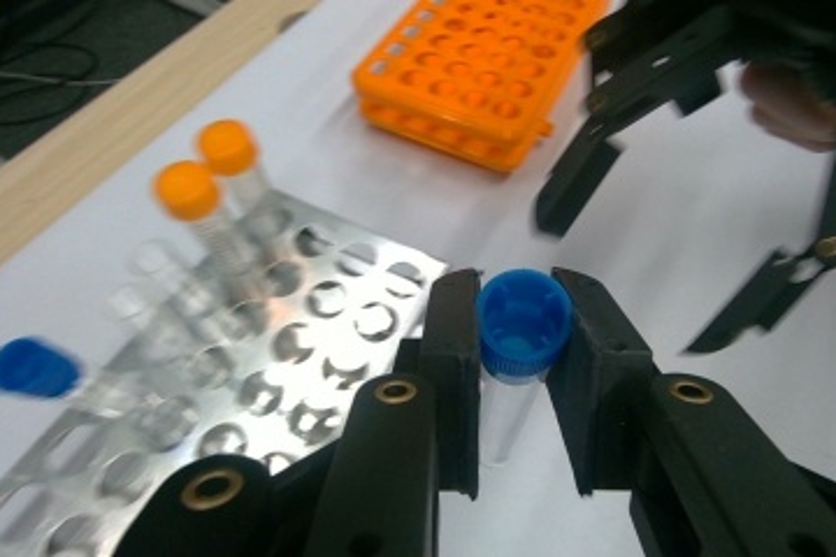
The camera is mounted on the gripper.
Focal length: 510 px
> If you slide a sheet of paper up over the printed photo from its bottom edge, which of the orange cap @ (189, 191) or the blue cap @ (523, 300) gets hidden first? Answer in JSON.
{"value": "the blue cap"}
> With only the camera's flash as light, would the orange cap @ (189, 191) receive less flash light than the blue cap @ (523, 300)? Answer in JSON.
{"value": "yes"}
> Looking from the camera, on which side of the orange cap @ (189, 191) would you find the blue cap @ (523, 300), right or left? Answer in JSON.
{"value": "right"}
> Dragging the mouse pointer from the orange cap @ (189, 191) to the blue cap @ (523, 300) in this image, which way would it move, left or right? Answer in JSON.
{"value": "right"}
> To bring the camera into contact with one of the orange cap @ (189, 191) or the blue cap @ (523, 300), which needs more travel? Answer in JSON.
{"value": "the orange cap"}
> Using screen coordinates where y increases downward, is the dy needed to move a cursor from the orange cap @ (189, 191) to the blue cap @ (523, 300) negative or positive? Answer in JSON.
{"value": "positive"}
